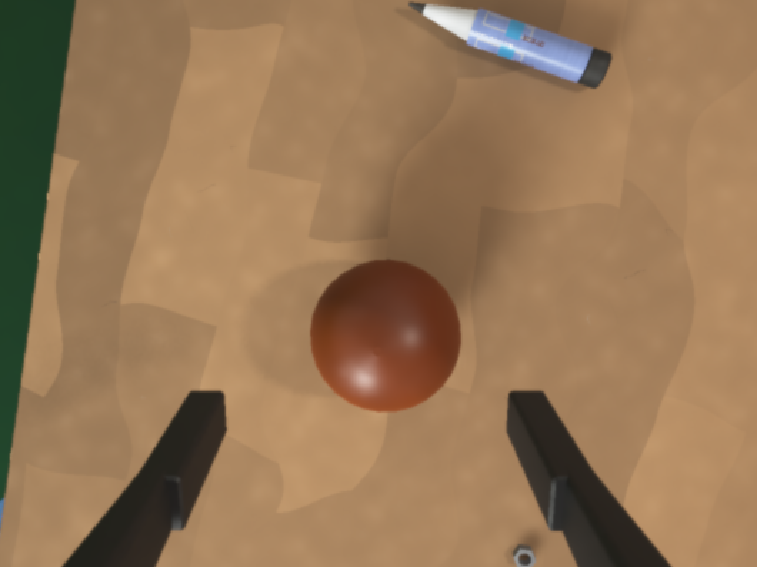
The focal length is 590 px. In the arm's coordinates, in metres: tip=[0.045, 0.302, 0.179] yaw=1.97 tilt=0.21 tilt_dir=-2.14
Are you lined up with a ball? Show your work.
Ball: at (386, 336)
Going straight down, the gripper lands at: (398, 324)
Error right in the image: about -0.005 m
Error up in the image: about -0.004 m
Image right, in the arm's axes = (cos(yaw), sin(yaw)) = (cos(1.97), sin(1.97)) = (-0.389, 0.921)
Image up, in the arm's axes = (-sin(yaw), cos(yaw)) = (-0.921, -0.389)
Move = error right * image right + error up * image up = -0.005 * (-0.389, 0.921) + (-0.004) * (-0.921, -0.389) = (0.006, -0.003) m
Goal = tip + move = (0.045, 0.302) + (0.006, -0.003) = (0.051, 0.299) m
Distance to move = sqrt(0.006^2 + (-0.003)^2) = 0.007 m
Lined up (within 0.02 m)? 0.007 < 0.02, so yes
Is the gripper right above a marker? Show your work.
Marker: at (523, 43)
Going straight down, the gripper lands at: (398, 324)
Error right in the image: about 0.052 m
Error up in the image: about 0.119 m
Image right, in the arm's axes = (cos(yaw), sin(yaw)) = (cos(1.97), sin(1.97)) = (-0.389, 0.921)
Image up, in the arm's axes = (-sin(yaw), cos(yaw)) = (-0.921, -0.389)
Move = error right * image right + error up * image up = 0.052 * (-0.389, 0.921) + 0.119 * (-0.921, -0.389) = (-0.130, 0.002) m
Goal = tip + move = (0.045, 0.302) + (-0.130, 0.002) = (-0.085, 0.304) m
Distance to move = sqrt((-0.130)^2 + 0.002^2) = 0.130 m
Lined up (within 0.02 m)? 0.130 >= 0.02, so no
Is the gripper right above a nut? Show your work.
Nut: at (529, 560)
Going straight down, the gripper lands at: (398, 324)
Error right in the image: about 0.060 m
Error up in the image: about -0.128 m
Image right, in the arm's axes = (cos(yaw), sin(yaw)) = (cos(1.97), sin(1.97)) = (-0.389, 0.921)
Image up, in the arm's axes = (-sin(yaw), cos(yaw)) = (-0.921, -0.389)
Move = error right * image right + error up * image up = 0.060 * (-0.389, 0.921) + (-0.128) * (-0.921, -0.389) = (0.095, 0.105) m
Goal = tip + move = (0.045, 0.302) + (0.095, 0.105) = (0.140, 0.407) m
Distance to move = sqrt(0.095^2 + 0.105^2) = 0.142 m
Lined up (within 0.02 m)? 0.142 >= 0.02, so no
